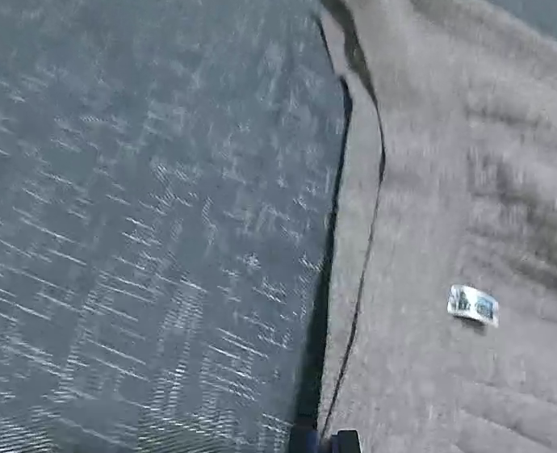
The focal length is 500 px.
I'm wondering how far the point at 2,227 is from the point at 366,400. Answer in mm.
Roughly 150 millimeters

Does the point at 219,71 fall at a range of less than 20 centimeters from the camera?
No

